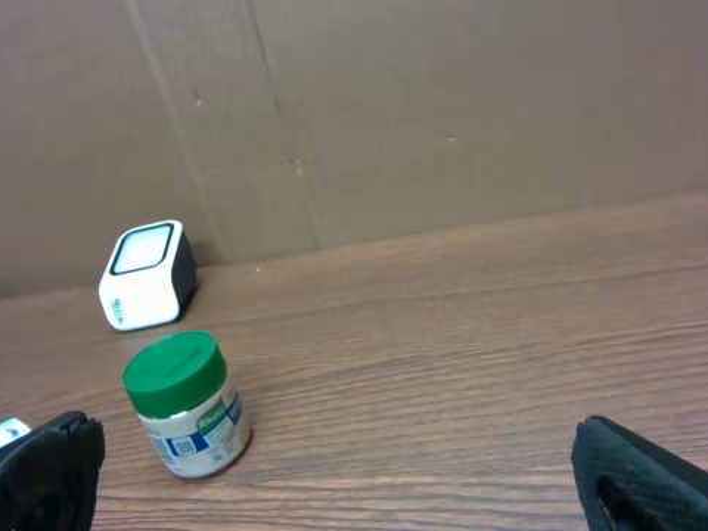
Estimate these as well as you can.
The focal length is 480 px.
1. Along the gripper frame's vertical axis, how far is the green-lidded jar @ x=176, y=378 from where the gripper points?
122 millimetres down
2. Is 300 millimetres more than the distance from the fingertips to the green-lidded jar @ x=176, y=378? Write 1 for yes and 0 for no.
1
